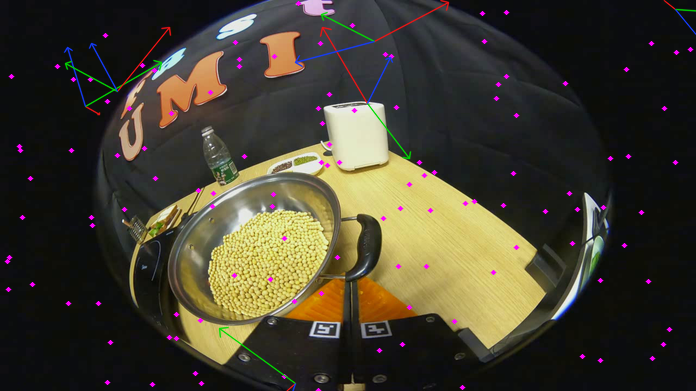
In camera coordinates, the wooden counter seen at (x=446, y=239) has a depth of 7.9 inches.
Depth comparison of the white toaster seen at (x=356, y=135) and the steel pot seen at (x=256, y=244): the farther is the white toaster.
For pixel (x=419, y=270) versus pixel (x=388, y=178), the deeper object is pixel (x=388, y=178).
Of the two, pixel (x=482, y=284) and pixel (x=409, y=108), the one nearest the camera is pixel (x=482, y=284).
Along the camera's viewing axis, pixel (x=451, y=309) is 4.7 inches out.
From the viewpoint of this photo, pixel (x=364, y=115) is 12.1 inches away.
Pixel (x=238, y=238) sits 9.3 inches from the camera.
